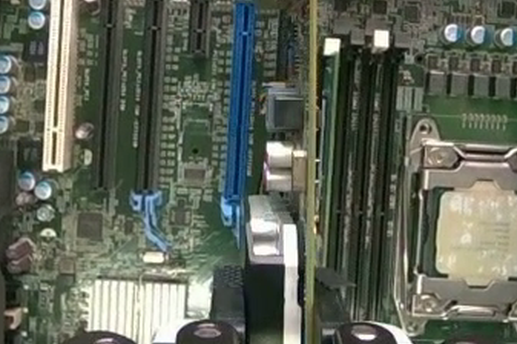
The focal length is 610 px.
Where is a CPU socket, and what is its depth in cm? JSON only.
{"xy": [479, 205], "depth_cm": 28.0}
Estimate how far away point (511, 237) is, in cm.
28.0
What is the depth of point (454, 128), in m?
0.284
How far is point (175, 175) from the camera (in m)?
0.283
